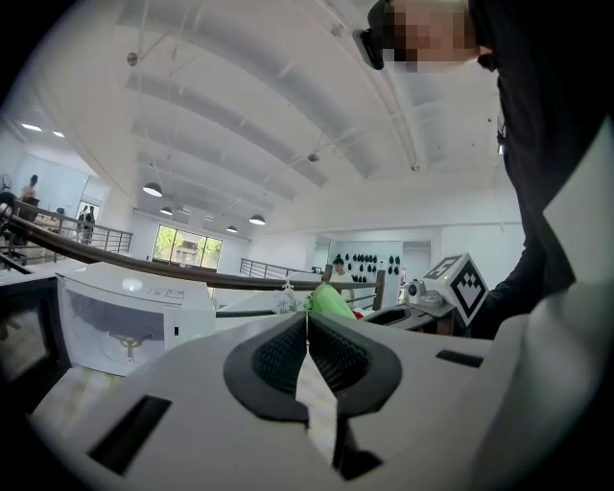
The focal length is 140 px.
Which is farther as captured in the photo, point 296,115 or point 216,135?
point 216,135

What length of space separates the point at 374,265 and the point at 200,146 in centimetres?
602.7

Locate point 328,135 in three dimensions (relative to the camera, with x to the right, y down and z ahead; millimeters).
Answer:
(407, -1976, 2272)

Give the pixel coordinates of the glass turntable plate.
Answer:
(123, 338)

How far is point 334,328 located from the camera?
0.262 feet

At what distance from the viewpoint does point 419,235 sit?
348.2 centimetres

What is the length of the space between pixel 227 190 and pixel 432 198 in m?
5.632

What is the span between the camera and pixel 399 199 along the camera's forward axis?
2714 mm

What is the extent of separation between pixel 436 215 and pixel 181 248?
7923 millimetres

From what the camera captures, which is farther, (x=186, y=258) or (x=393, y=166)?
(x=186, y=258)

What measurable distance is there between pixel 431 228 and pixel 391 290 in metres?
2.310

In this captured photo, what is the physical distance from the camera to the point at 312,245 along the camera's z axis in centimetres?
470.3

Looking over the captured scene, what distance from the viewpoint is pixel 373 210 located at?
3.095m

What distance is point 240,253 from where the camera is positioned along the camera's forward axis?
18.503 feet

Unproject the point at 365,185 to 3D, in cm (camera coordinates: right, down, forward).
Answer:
(145.9, -144.7, 331.6)

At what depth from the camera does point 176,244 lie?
4639 millimetres

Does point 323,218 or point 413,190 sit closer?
point 413,190

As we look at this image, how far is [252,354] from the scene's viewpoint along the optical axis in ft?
0.181
